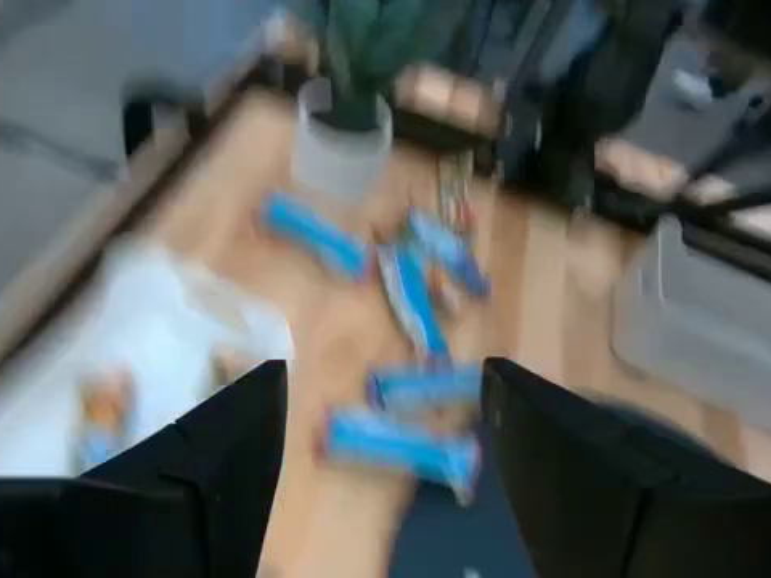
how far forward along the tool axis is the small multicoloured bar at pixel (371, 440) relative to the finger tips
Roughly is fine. 22 centimeters
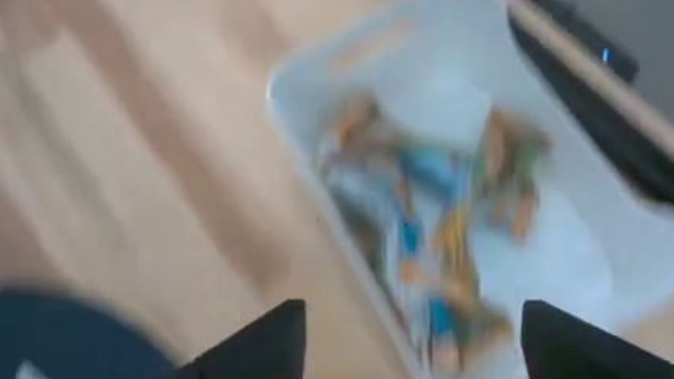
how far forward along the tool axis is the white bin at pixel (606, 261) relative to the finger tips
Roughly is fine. 17 centimeters
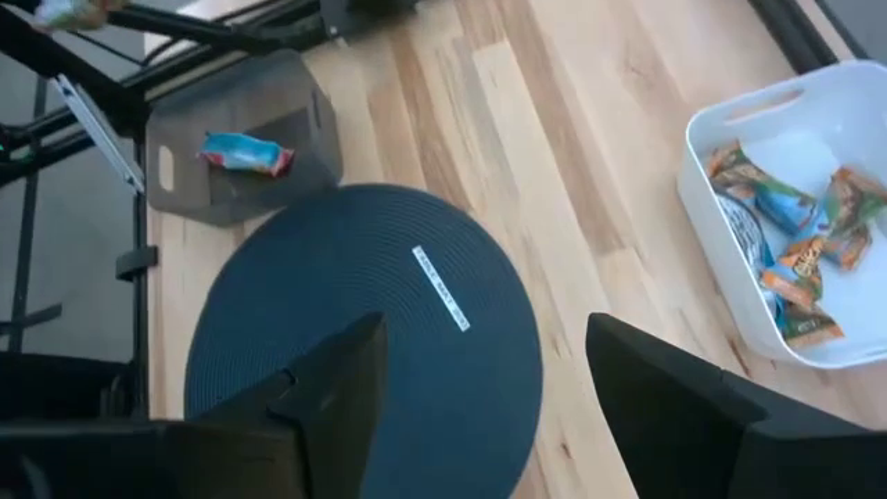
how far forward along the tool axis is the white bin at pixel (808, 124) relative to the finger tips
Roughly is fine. 29 centimeters
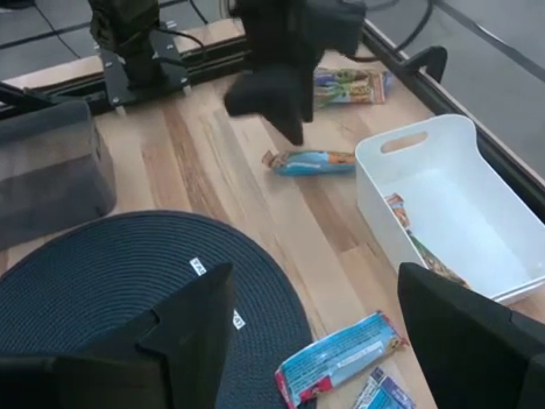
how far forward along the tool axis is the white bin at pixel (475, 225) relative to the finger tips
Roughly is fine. 29 centimeters
